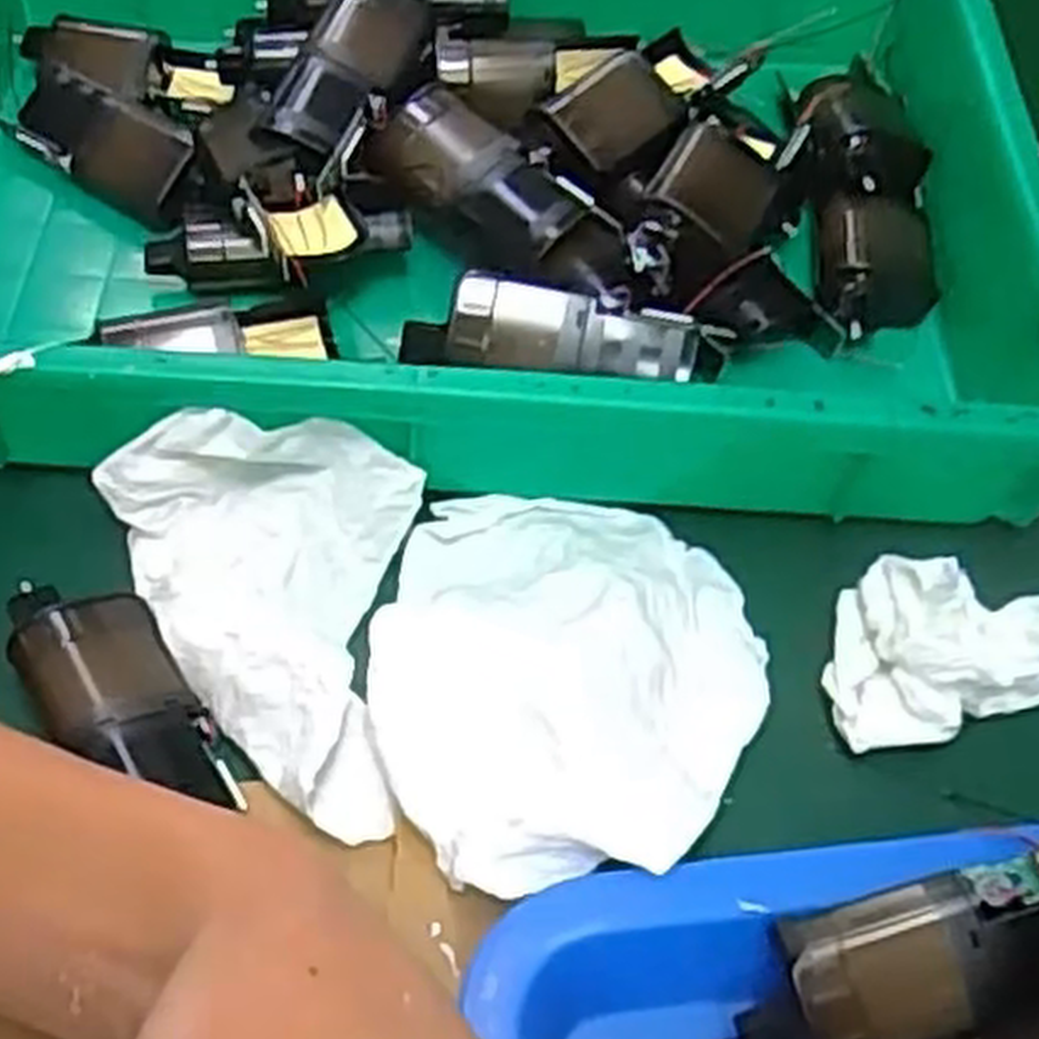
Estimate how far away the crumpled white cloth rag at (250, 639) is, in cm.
35.1
